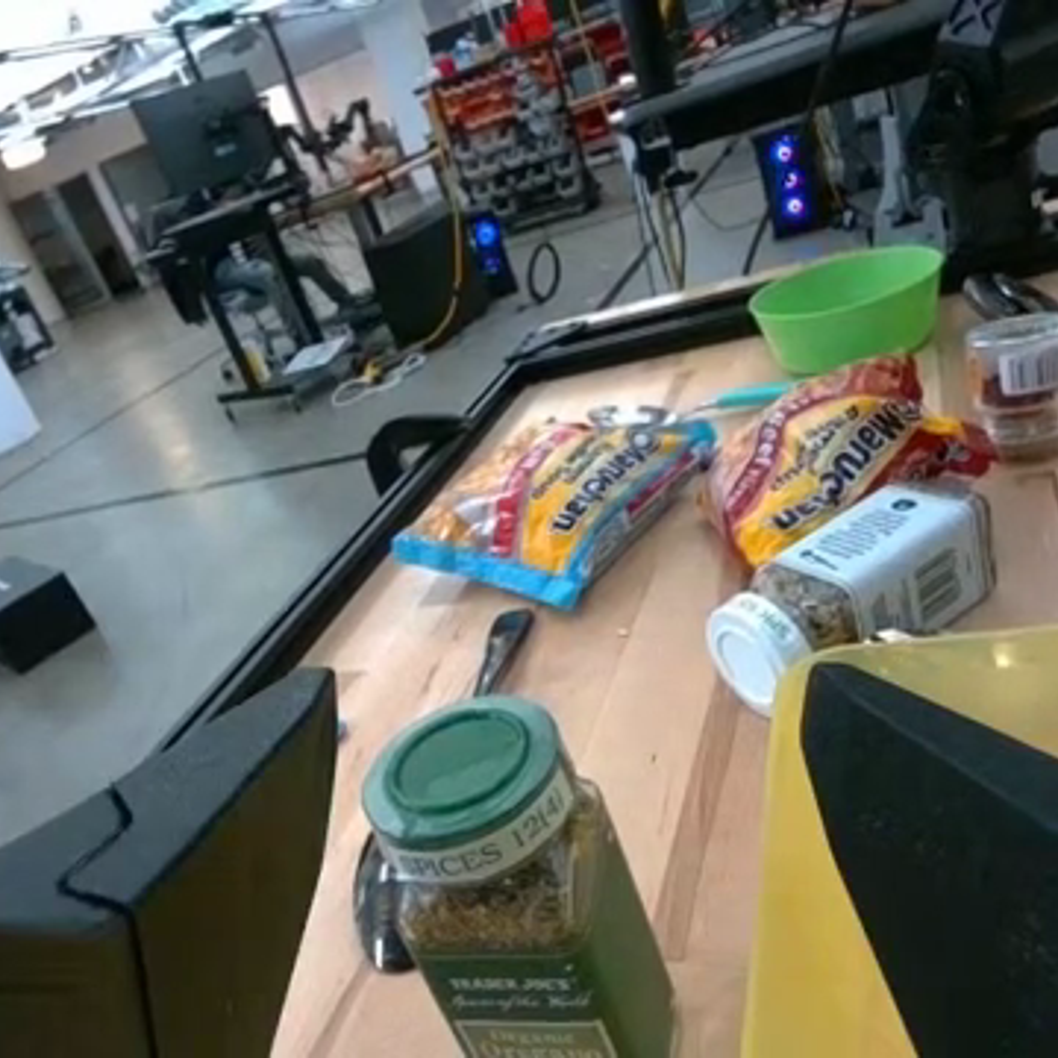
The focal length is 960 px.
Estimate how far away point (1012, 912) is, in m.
0.071
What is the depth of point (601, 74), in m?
5.062
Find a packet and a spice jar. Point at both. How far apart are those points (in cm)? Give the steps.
Packet: at (844, 439), depth ~ 38.8 cm
Spice jar: at (891, 571), depth ~ 32.6 cm
Difference in the image plane ~ 5.2 cm
Depth difference = 38.8 - 32.6 = 6.2 cm
Total distance = sqrt(difference in the image plane**2 + depth difference**2) = sqrt(5.2**2 + 6.2**2) = 8.1 cm
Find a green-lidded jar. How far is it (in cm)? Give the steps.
Location: (524, 927)
Edges: (407, 938), (624, 857)
Size in pixels = sqrt((624 - 407)**2 + (938 - 857)**2) = 232 px
Actual size ~ 5.2 cm
Depth = focal length * actual size / size in pixels = 960 * 5.2 / 232 = 21.5 cm
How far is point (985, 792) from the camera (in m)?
0.073
